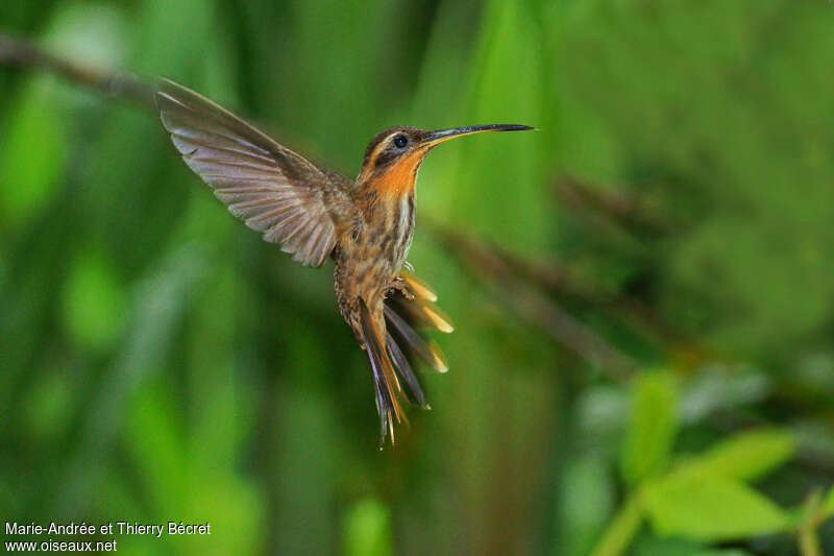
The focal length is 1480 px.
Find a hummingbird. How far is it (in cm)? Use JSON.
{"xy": [330, 226], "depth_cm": 47.0}
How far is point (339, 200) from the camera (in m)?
0.474
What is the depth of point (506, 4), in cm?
65.3
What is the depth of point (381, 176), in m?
0.447
